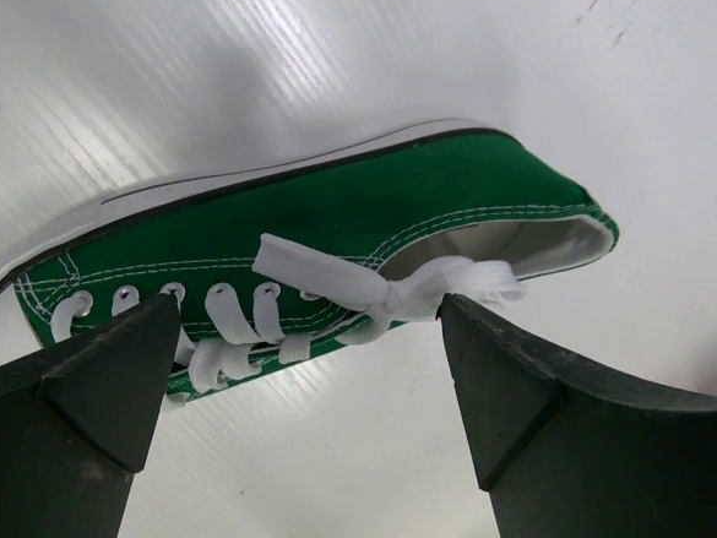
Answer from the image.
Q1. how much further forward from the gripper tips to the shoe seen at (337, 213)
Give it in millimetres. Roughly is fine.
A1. About 36 millimeters along the axis.

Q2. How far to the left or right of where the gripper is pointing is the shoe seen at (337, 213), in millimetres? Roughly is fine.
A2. About 9 millimeters right.

